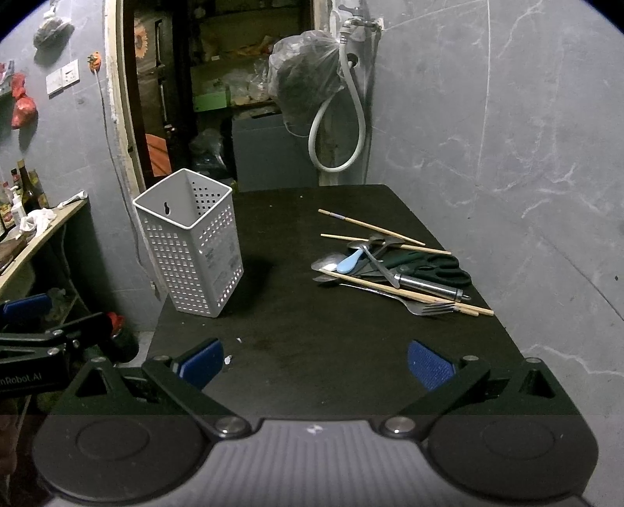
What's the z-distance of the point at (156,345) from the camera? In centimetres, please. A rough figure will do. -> 33 centimetres.
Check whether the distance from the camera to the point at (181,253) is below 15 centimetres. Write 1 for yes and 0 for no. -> 0
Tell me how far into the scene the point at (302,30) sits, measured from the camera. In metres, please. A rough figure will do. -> 1.51 metres.
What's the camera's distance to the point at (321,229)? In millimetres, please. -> 561 millimetres.
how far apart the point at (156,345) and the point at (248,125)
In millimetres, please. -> 1124 millimetres.
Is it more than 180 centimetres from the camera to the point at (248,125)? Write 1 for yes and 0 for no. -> 0
